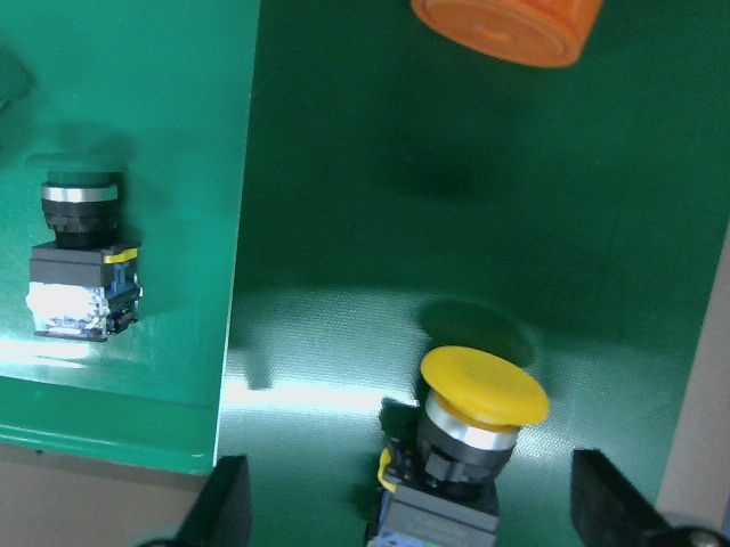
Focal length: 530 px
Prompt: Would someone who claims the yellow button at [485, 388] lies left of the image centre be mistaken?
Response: yes

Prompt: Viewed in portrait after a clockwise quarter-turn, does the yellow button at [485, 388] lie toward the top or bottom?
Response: bottom

